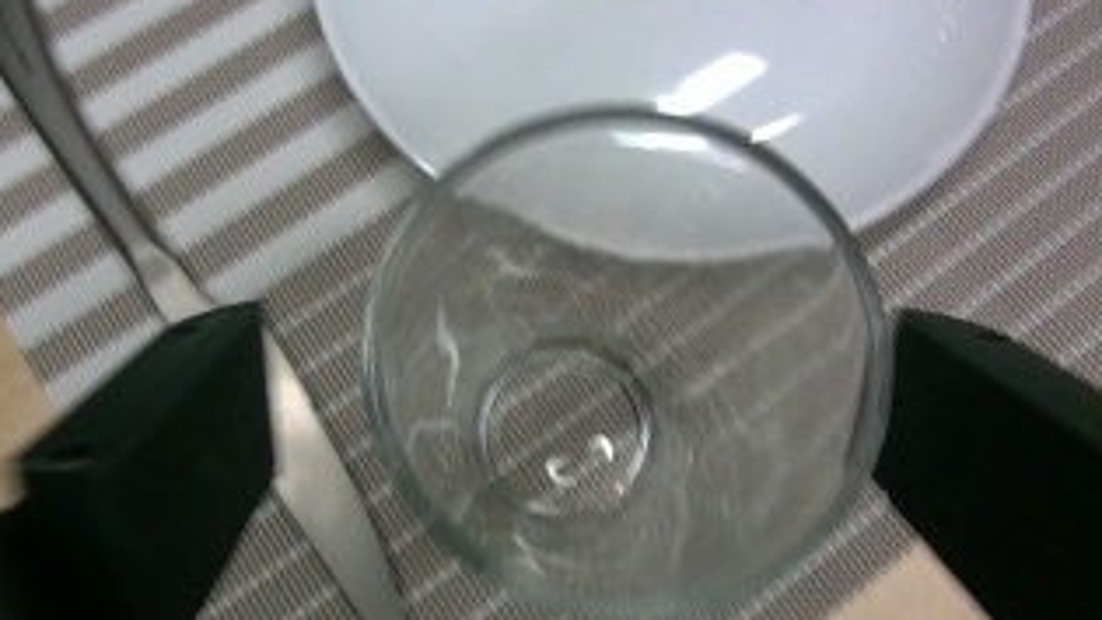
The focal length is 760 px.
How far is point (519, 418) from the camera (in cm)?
19.5
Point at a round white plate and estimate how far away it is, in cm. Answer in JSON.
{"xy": [669, 8], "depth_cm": 22.2}
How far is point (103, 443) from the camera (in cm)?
6.8
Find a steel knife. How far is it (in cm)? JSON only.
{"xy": [155, 260], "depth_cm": 20.6}
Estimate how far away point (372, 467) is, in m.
0.195
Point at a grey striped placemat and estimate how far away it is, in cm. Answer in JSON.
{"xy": [1089, 166], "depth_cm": 21.3}
